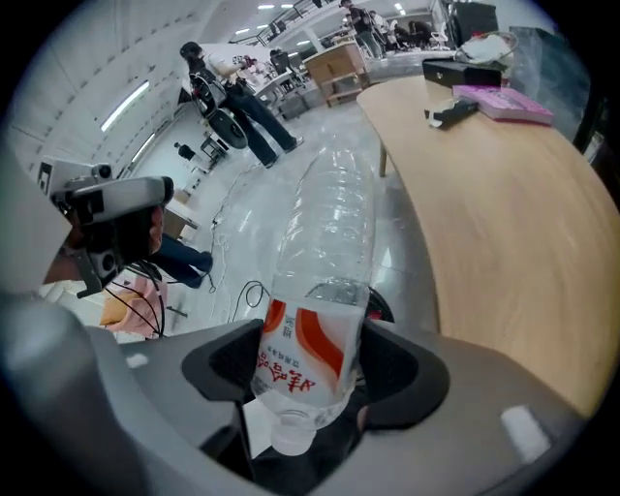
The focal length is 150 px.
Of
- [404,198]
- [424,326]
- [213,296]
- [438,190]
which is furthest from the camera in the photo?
[213,296]

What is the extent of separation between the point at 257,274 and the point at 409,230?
85.7 cm

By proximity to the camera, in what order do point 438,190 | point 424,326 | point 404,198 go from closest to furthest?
point 438,190 < point 424,326 < point 404,198

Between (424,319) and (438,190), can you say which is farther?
(424,319)

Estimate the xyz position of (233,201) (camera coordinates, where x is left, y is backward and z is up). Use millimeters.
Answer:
(877, -1606, 564)

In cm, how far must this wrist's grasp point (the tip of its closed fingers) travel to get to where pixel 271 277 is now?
75.2

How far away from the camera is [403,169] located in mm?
165

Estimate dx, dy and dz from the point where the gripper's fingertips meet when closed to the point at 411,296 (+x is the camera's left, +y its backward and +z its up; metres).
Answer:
(-0.378, -0.340, -0.121)

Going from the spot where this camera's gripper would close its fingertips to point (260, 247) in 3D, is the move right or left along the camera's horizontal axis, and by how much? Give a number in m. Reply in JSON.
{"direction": "left", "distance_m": 0.317}

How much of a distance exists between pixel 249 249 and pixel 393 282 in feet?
3.056

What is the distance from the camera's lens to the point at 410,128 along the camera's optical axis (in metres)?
0.188

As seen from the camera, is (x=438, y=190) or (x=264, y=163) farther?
(x=264, y=163)

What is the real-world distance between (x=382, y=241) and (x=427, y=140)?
1.519 feet

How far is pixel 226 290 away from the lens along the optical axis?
100.4 cm

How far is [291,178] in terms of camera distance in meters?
1.150

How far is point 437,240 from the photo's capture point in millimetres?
115

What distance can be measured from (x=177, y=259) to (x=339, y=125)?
6.347 feet

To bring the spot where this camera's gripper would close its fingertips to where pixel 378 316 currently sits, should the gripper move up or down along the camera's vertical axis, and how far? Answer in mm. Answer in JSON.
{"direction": "down", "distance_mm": 182}

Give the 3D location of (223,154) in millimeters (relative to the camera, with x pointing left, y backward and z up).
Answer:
(2564, -3674, 2861)

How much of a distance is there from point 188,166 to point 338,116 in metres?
5.862

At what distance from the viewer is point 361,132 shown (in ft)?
3.179

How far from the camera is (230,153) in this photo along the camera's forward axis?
3.453 metres

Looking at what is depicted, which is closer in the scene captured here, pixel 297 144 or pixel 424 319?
pixel 424 319

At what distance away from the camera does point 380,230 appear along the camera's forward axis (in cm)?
60.6

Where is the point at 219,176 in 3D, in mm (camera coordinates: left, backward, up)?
(1934, -2764, 1572)

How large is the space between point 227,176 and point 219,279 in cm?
215.2

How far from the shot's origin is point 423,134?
0.169 meters
